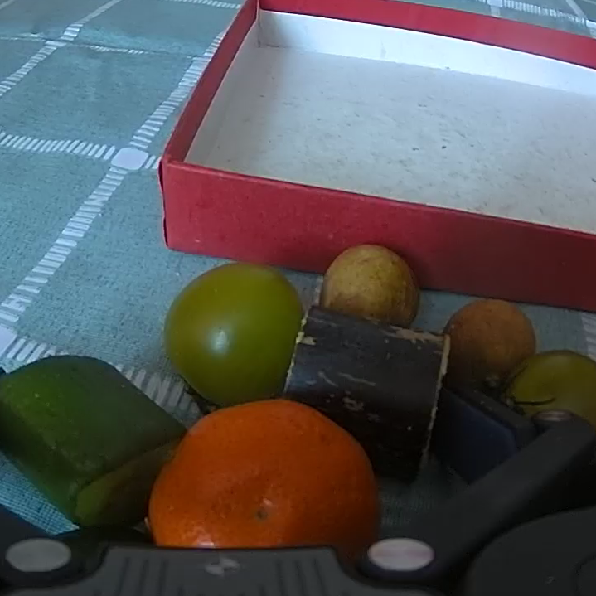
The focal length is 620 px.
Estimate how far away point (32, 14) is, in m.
0.391
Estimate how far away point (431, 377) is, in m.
0.124
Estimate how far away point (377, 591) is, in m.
0.055
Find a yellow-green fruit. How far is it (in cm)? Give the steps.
Pixel: (368, 281)
Endpoints: (326, 271), (418, 293)
Size in pixels = √((418 - 326)² + (293 - 271)²) = 95 px
Actual size ≈ 2.6 cm
Distance from the camera = focal length × actual size / size in pixels = 620 × 2.6 / 95 = 17.0 cm
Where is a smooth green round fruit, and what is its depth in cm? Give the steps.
Pixel: (235, 322)
Endpoints: (211, 401), (249, 265)
Size in pixels = √((249 - 211)² + (401 - 265)²) = 141 px
Actual size ≈ 3.4 cm
Distance from the camera = focal length × actual size / size in pixels = 620 × 3.4 / 141 = 15.0 cm
